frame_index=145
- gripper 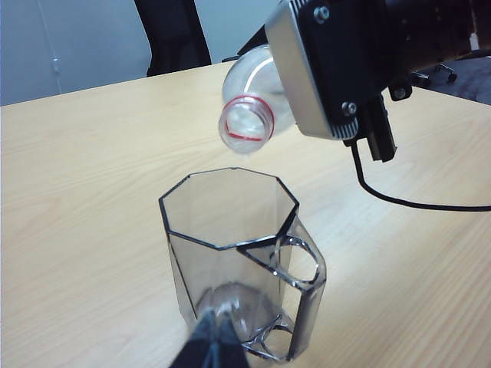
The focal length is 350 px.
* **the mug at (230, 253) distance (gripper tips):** 3 inches.
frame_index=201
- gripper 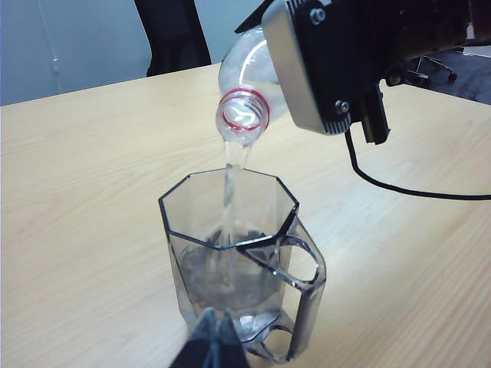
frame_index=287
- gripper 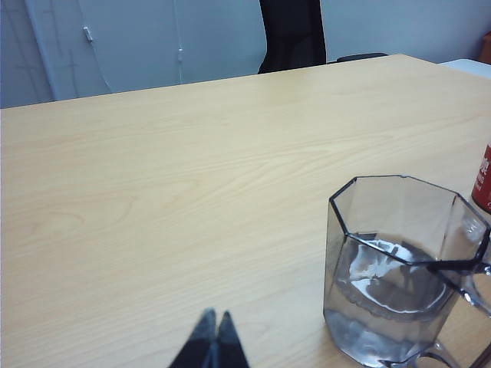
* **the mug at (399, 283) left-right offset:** 3 inches right.
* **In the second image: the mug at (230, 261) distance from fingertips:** 3 inches.
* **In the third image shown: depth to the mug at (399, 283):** 7 inches.
